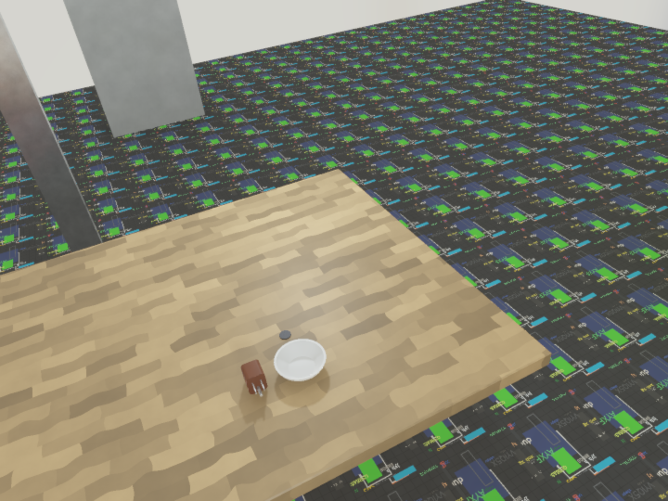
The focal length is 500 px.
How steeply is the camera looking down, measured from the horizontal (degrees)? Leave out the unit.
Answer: 37
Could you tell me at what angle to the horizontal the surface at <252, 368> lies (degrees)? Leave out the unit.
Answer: 1
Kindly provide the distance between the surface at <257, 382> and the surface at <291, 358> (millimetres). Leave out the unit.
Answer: 76
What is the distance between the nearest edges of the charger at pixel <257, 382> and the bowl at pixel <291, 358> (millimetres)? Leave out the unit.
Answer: 19
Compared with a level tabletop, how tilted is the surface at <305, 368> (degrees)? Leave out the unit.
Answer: 0
